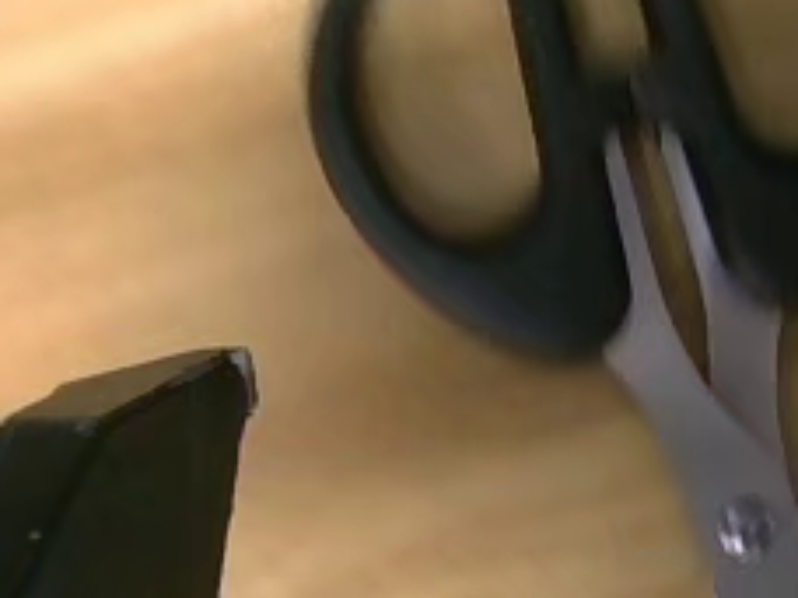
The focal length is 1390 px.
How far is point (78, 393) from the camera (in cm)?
8.9
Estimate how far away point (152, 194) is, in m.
0.169
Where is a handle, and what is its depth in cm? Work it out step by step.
Location: (537, 285)
Opposite edges: (336, 192), (600, 88)
Apparent size = sqrt((600 - 336)^2 + (192 - 88)^2) = 284 px
Real size: about 3.3 cm
Distance from the camera = focal length * real size / apparent size = 1390 * 3.3 / 284 = 16.2 cm
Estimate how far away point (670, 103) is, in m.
0.163
